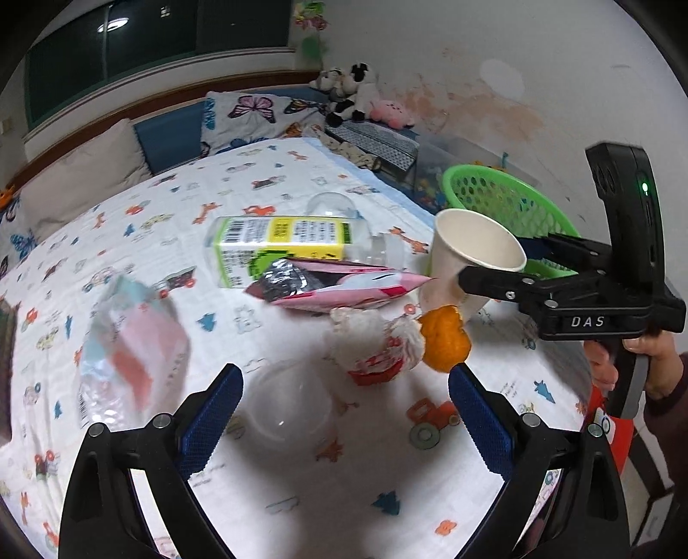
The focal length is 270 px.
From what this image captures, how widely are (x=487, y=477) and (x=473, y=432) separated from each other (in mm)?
111

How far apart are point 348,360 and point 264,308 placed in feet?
0.314

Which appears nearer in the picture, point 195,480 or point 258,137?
point 195,480

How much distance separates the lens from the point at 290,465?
0.137m

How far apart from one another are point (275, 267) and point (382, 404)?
116 mm

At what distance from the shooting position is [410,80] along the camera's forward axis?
3.021 ft

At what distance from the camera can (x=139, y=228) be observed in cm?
27.0

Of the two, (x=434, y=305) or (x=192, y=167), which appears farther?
(x=192, y=167)

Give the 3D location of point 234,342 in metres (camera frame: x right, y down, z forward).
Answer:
(-0.083, 0.038, 0.189)

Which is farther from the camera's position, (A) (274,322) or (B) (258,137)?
(B) (258,137)

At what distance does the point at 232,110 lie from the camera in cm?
83.6

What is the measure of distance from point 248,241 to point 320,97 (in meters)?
1.340

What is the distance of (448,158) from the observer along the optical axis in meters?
0.734

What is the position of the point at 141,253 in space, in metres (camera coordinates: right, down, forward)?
(-0.234, -0.045, 0.240)

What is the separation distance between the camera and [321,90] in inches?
42.88

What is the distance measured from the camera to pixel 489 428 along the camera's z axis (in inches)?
2.72

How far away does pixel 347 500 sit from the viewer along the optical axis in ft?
0.409

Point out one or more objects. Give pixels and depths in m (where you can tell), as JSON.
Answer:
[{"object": "clear dome lid", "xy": [292, 404]}, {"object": "orange peel", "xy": [445, 342], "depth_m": 0.167}]
